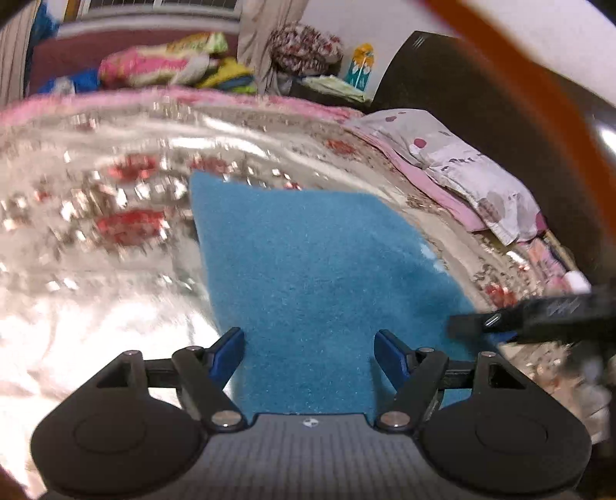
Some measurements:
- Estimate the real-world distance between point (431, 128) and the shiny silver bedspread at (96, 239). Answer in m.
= 0.909
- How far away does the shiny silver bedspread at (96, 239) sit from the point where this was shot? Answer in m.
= 0.239
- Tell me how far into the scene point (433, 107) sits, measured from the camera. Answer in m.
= 1.047
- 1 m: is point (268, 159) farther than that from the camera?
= No.
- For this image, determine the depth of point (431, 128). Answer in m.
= 0.774
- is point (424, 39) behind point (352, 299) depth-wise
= Yes.
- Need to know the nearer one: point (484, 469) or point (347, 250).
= point (484, 469)
